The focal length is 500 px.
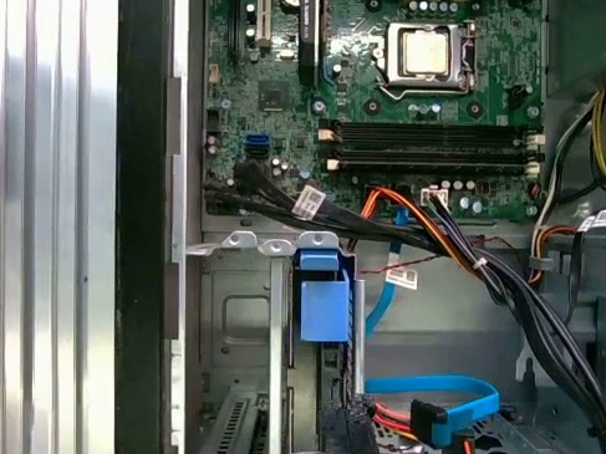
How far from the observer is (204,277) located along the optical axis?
1.203 feet

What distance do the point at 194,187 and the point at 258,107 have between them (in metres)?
0.075

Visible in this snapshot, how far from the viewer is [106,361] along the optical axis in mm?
370

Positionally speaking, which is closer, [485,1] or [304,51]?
[304,51]

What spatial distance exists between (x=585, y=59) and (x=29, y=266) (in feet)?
1.371

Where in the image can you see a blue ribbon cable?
(436, 382)

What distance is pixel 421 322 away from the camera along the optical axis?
373 millimetres

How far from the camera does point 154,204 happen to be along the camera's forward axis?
0.646 feet

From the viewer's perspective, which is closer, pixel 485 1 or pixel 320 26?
pixel 320 26

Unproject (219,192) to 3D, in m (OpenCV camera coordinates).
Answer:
(-0.054, -0.022, 0.321)

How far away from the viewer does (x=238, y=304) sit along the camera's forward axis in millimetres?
368

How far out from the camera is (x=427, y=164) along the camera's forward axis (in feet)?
1.119

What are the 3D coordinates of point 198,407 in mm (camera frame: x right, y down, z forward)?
(-70, 122, 332)

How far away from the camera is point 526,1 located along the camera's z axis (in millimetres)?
355

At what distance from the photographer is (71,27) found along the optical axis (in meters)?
0.374

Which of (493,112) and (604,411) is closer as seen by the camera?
(604,411)

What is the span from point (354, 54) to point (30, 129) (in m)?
0.246

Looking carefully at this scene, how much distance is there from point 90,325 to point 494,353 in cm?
30.9
